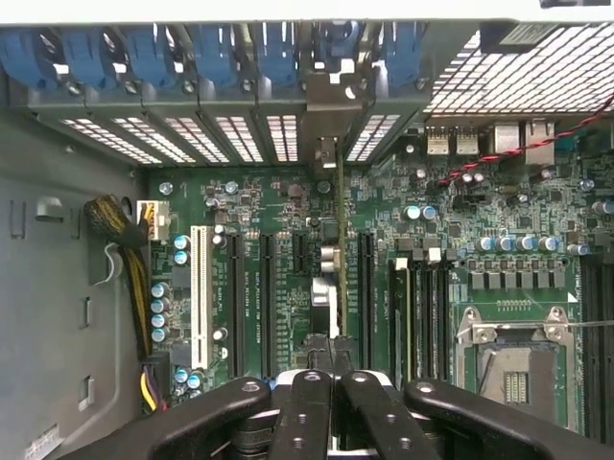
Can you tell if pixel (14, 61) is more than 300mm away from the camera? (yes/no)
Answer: no
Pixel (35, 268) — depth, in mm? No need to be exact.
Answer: 147
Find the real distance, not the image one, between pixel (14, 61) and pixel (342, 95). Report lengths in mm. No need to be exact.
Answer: 107
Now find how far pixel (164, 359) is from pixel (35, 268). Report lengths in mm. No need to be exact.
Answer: 107
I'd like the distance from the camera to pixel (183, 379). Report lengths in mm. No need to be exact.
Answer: 233
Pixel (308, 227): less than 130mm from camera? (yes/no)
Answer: no
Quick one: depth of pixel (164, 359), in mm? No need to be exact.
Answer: 231
